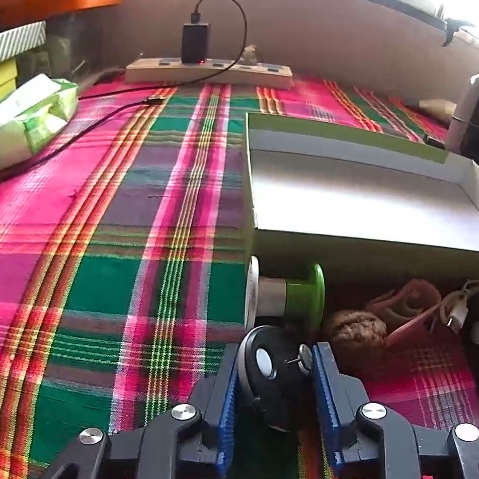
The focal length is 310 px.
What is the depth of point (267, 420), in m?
0.102
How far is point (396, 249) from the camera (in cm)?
14.6
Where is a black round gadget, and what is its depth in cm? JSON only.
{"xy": [271, 372], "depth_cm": 10.8}
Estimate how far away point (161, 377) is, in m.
0.118
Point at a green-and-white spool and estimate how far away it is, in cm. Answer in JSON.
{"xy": [269, 297], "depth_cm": 12.5}
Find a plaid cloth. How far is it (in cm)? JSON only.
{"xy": [79, 297], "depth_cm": 13.3}
